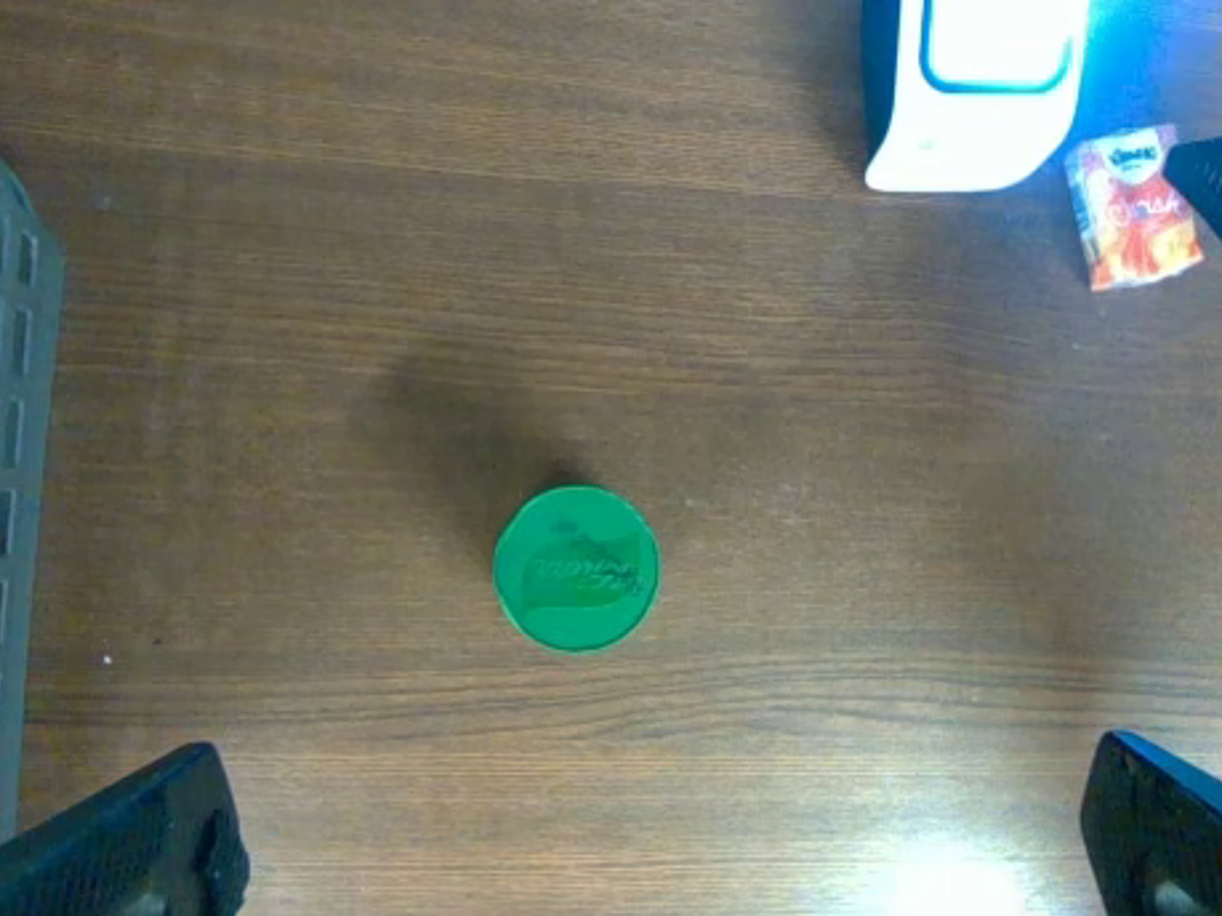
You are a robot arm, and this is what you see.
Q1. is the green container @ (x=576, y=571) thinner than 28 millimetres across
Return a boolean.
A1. false

